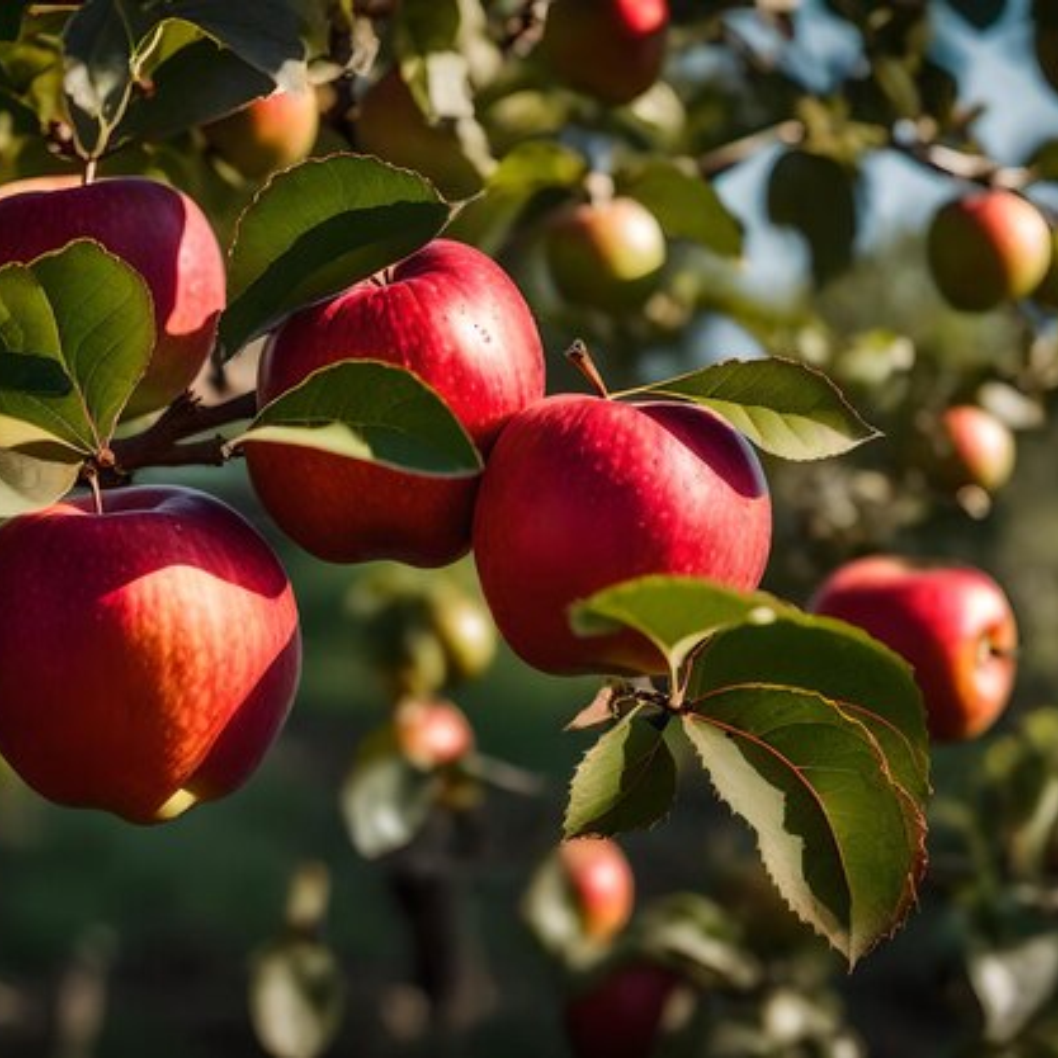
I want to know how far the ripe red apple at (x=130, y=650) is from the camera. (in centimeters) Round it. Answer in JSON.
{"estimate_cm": 67}
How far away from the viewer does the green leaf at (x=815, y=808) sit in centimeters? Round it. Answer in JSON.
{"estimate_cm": 63}
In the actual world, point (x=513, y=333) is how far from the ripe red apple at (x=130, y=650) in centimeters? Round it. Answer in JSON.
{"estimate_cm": 12}
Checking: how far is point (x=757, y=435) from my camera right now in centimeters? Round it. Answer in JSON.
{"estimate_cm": 66}
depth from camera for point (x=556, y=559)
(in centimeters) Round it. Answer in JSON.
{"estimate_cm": 65}
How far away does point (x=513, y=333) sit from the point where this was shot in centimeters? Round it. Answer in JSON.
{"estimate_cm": 70}
